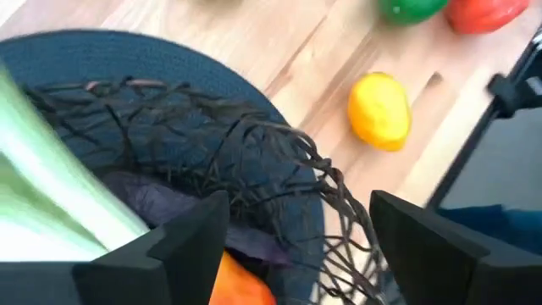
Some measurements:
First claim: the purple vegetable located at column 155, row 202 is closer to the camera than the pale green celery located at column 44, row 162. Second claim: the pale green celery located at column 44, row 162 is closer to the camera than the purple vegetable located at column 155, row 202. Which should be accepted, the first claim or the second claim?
The second claim
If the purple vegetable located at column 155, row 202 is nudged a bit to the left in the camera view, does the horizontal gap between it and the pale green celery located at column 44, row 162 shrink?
Yes
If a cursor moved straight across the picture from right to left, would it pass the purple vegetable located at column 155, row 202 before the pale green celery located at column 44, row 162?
Yes
